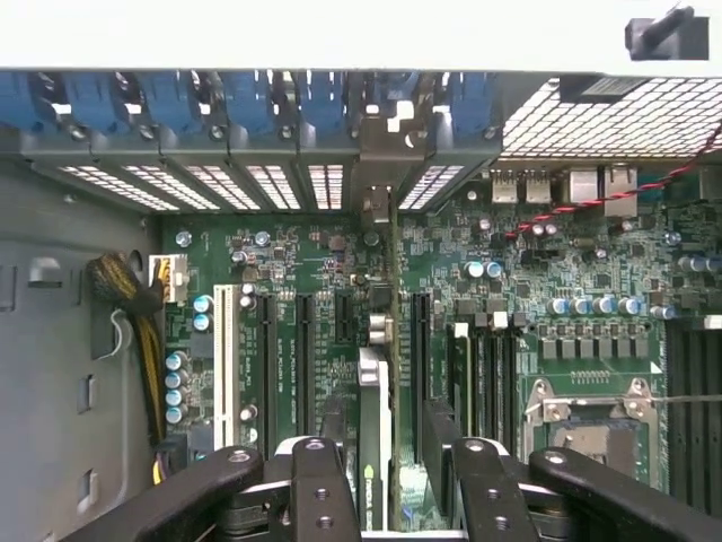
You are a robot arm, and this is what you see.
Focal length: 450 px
Give me the depth of the spot at pixel column 193, row 420. Answer in cm. No need to be exact. Leave out the unit. 23
Find out if the green motherboard @ column 508, row 254 is farther than 10 centimetres from the camera Yes
The spot at pixel column 667, row 201 and the spot at pixel column 513, row 44: which one is nearer to the camera? spot at pixel column 513, row 44
